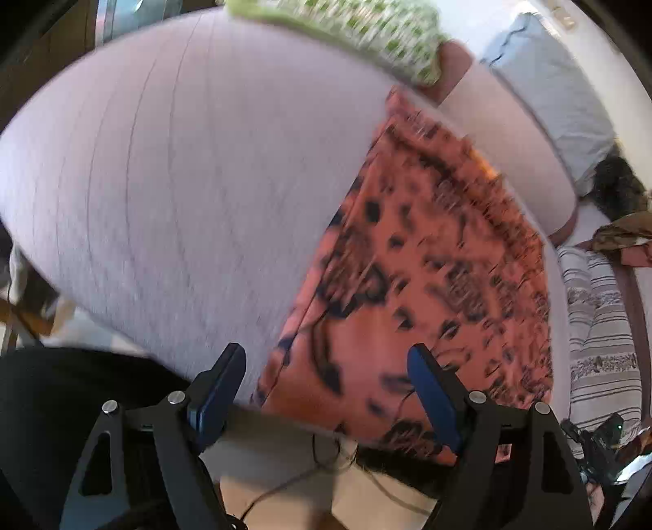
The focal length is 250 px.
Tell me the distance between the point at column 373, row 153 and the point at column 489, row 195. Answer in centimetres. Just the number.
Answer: 28.0
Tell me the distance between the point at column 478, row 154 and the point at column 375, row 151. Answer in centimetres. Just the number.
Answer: 36.9
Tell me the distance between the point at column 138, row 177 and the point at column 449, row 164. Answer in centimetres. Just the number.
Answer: 38.3
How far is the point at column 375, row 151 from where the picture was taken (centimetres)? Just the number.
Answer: 22.8
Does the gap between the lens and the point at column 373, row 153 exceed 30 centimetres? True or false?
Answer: false
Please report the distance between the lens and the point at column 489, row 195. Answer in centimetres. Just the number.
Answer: 36.0
